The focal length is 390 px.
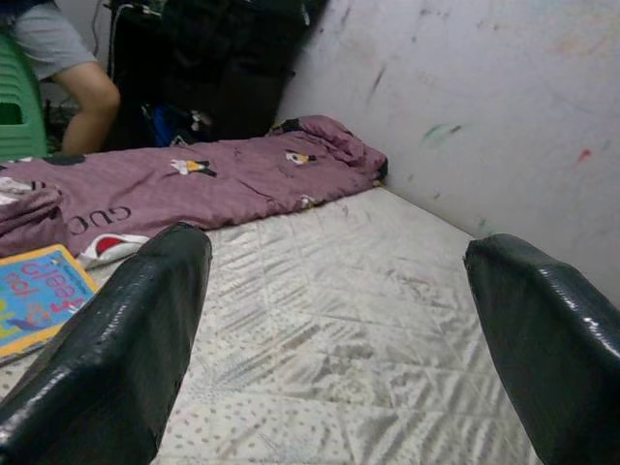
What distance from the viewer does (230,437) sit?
0.509 meters

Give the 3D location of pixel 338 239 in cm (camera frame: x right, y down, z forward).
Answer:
(7.7, 3.0, 107.6)

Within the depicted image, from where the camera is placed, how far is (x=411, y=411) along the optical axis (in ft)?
2.102

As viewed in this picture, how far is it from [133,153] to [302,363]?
0.778 meters

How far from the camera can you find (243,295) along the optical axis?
2.473 ft

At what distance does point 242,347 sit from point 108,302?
0.615m

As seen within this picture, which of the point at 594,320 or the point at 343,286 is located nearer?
the point at 594,320

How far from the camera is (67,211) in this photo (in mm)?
757

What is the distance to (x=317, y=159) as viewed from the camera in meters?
1.490

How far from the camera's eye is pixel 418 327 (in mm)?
842

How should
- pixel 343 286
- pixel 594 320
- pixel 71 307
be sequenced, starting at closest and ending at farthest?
pixel 594 320, pixel 71 307, pixel 343 286

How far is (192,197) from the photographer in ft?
3.161

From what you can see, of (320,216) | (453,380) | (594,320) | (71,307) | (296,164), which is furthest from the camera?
(296,164)

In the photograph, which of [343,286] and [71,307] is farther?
[343,286]

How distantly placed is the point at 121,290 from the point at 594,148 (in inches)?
58.02

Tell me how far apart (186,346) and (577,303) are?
7.6cm

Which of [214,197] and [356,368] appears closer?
[356,368]

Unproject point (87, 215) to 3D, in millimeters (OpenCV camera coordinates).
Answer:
(-441, -26, 776)

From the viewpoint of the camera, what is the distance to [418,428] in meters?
0.617

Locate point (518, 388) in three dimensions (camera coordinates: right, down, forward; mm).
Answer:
(43, 33, 81)

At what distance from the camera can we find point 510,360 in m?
0.084

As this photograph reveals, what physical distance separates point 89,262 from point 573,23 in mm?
1438

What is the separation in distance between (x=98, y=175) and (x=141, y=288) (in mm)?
982
